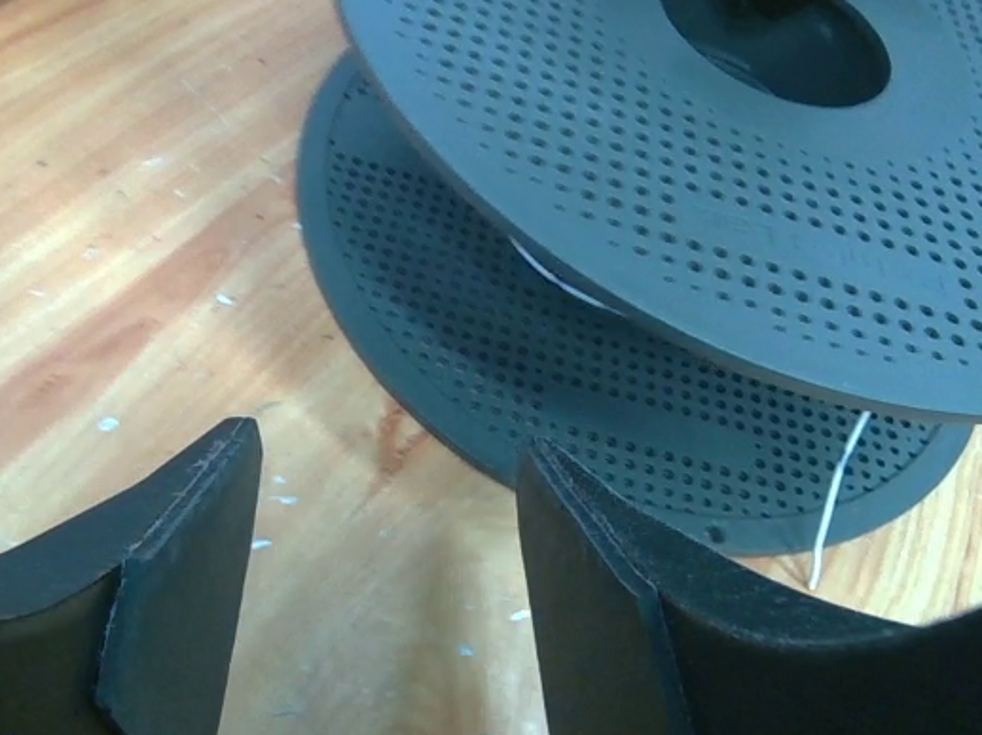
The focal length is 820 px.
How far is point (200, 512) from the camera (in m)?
0.105
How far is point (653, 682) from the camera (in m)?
0.071
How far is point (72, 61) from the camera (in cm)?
22.3
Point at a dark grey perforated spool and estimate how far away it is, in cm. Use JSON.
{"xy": [509, 364], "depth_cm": 19.2}
